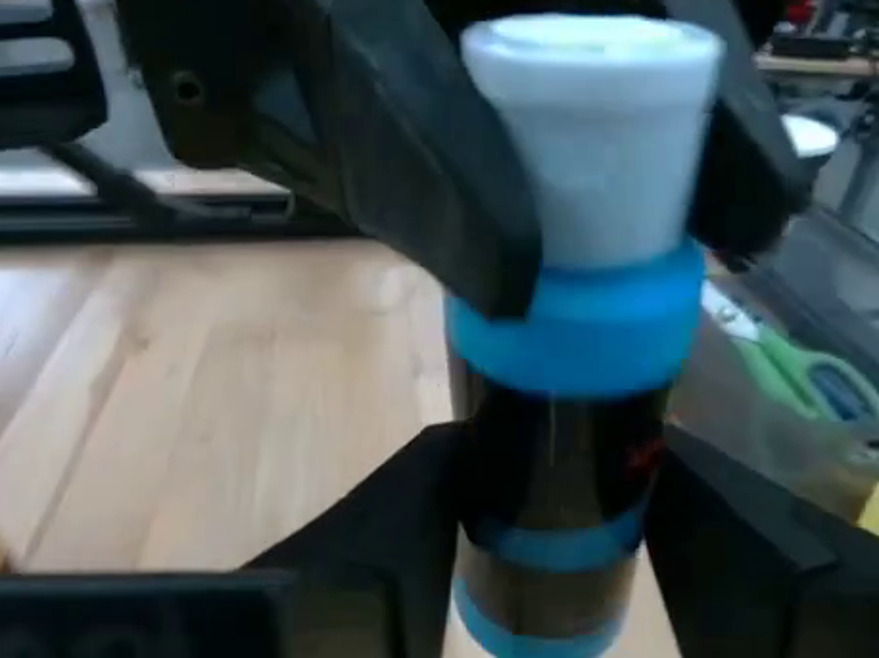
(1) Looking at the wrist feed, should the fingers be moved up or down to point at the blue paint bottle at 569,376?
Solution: Go up to aim at the blue paint bottle at 569,376.
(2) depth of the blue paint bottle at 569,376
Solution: 70 mm or so.
